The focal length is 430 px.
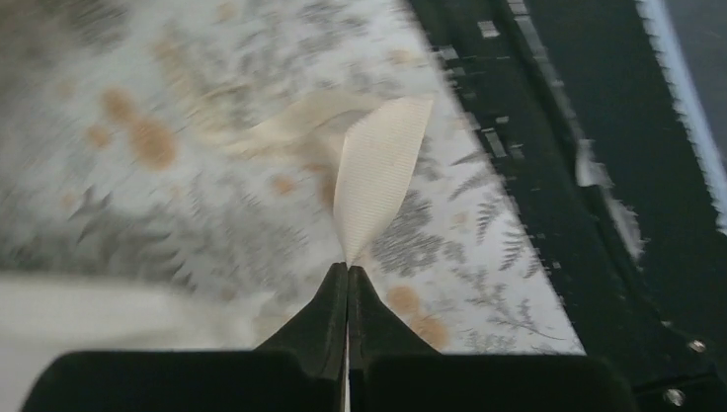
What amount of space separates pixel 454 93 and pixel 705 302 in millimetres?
244

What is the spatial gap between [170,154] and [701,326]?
0.440 meters

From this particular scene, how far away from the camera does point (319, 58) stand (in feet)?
0.985

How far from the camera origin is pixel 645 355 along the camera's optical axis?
340 mm

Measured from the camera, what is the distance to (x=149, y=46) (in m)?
0.318

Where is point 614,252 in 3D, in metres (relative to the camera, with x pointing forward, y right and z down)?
(0.314, 0.186, 0.034)

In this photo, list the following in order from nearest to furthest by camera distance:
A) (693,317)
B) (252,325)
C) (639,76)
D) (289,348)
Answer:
(289,348) < (639,76) < (693,317) < (252,325)

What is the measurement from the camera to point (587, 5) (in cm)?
25.9

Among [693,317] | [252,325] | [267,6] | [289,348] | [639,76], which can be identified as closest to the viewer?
[289,348]

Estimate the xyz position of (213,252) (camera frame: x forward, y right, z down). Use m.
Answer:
(0.378, -0.135, 0.042)

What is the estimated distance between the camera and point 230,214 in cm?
36.1

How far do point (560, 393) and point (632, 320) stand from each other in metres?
0.367

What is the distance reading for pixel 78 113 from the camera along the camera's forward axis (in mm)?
350

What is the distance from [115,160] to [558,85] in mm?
352

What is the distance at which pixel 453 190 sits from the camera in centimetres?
31.9

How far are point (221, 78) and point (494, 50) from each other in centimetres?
19.5

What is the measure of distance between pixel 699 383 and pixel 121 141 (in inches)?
20.16

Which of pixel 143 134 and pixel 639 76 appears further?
pixel 143 134

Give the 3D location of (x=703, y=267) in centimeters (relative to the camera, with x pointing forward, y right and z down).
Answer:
(30.4, 24.4, 4.4)

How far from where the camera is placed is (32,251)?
1.367ft

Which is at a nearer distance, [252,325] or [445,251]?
[445,251]

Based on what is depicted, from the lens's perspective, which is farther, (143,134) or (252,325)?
(252,325)

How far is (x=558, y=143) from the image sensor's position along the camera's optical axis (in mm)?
292
